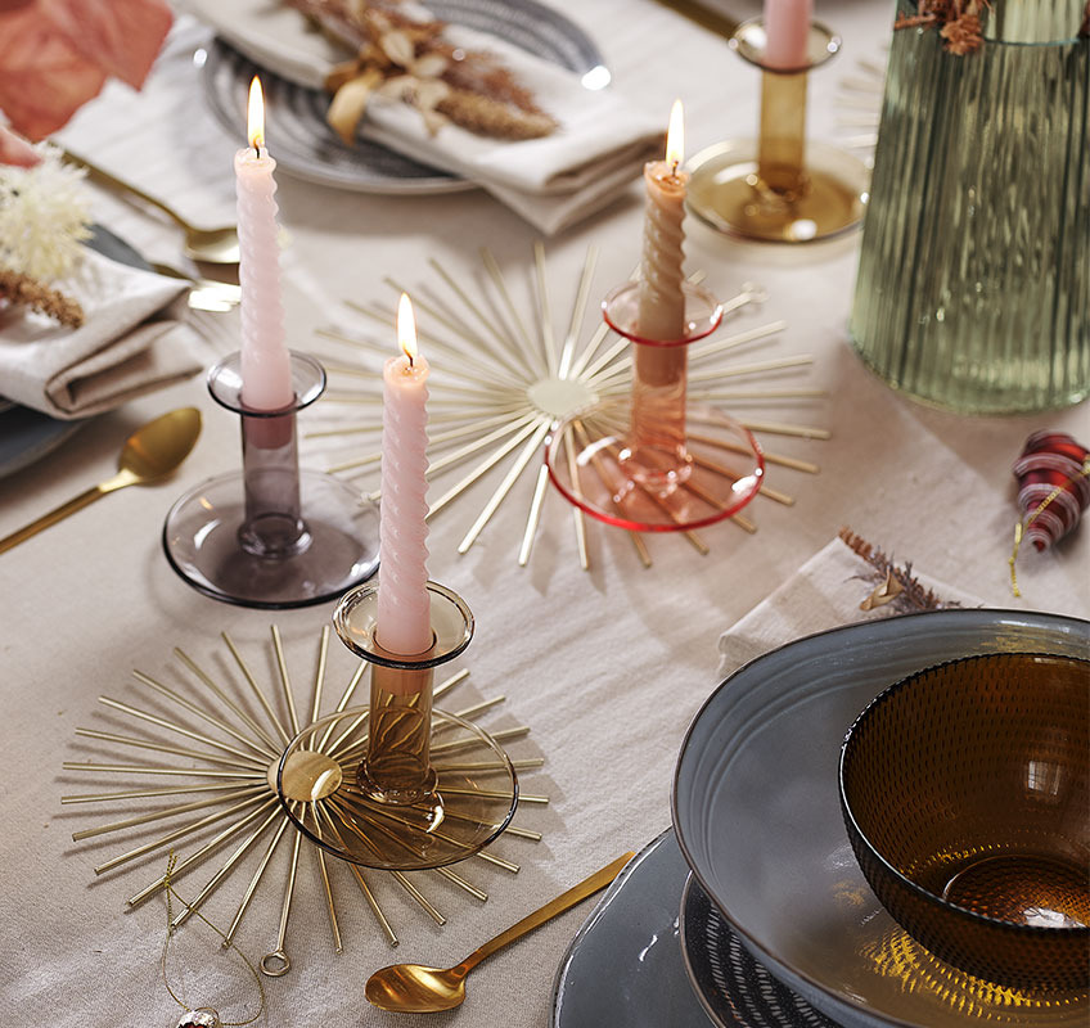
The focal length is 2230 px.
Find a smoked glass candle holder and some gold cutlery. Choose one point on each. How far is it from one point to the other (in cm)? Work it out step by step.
Smoked glass candle holder: at (399, 757), depth ≈ 85.5 cm
Gold cutlery: at (451, 979), depth ≈ 81.0 cm
Offset in the image plane ≈ 7.9 cm
Depth offset = 85.5 − 81.0 = 4.5 cm
Total distance = √(offset in the image plane² + depth offset²) = √(7.9² + 4.5²) = 9.1 cm
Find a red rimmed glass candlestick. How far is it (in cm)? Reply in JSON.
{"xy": [657, 414], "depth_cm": 101.9}
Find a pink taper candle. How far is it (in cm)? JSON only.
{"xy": [404, 499], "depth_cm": 79.3}
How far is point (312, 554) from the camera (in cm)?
98.5
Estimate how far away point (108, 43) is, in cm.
70.0
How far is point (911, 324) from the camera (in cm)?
106.5
